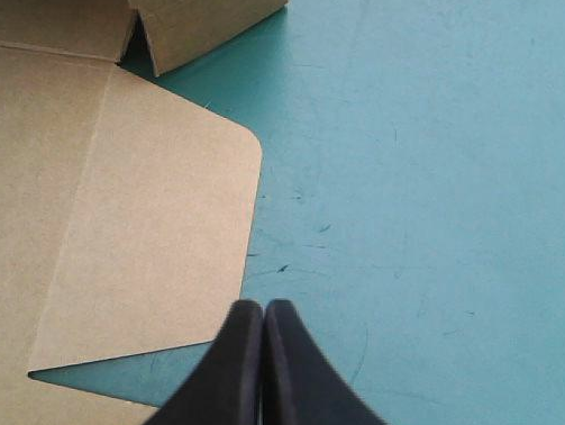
depth from camera for the point at (320, 204)
I need it in cm. Use a full sentence.

From the viewpoint of this photo, the point at (320, 204) is 31.7 cm away.

Depth estimate for the point at (7, 61), please. I need it in cm. Use a full sentence.

The distance between the lens and the point at (7, 61) is 32.7 cm.

how far away is the point at (279, 202) from the camera in this shot
I need it in cm. Use a full sentence.

The camera depth at the point at (279, 202) is 31.5 cm.

